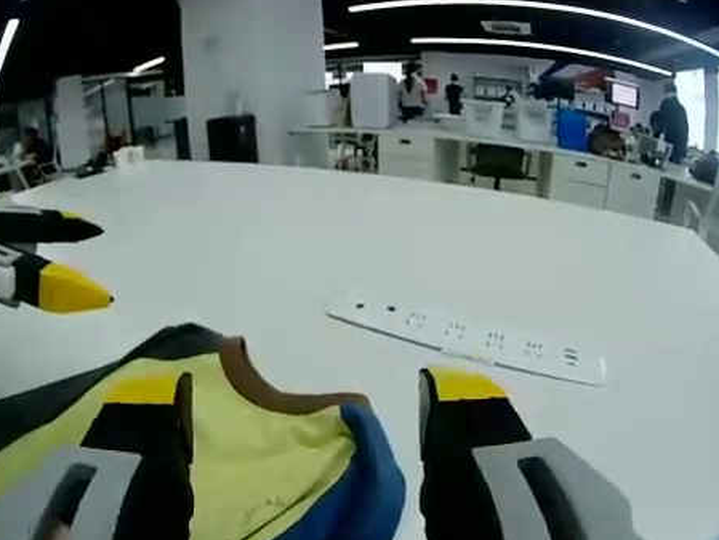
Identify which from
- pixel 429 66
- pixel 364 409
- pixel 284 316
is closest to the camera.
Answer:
pixel 364 409

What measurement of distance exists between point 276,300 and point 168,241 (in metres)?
0.277

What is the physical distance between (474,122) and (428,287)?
189.4 centimetres

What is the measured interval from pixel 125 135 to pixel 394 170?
5.948 meters

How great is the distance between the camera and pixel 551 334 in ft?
1.023

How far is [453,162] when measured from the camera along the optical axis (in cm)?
251.2

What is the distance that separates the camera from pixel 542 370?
0.881ft

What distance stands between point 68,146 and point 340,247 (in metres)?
7.577

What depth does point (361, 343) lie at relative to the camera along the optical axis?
1.028 ft

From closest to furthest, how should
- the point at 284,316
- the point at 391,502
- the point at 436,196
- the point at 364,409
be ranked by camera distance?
the point at 391,502, the point at 364,409, the point at 284,316, the point at 436,196

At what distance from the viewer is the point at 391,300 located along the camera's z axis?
377mm

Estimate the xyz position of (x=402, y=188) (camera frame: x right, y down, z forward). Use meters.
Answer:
(0.106, -0.192, 0.790)

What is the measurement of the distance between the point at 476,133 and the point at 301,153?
1.664 metres

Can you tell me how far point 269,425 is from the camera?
21.3 centimetres

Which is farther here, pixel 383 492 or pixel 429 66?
pixel 429 66

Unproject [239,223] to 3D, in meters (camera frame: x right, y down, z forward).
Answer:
(-0.217, -0.083, 0.584)

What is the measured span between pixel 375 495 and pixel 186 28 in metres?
3.639

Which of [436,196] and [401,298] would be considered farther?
[436,196]

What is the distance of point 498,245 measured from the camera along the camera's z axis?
50.1cm

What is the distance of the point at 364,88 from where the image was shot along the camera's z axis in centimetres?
210.3

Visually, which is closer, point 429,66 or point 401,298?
point 401,298

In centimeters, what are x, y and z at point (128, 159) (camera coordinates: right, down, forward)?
(-102.2, -47.7, 119.9)

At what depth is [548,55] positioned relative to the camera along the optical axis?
5304 mm
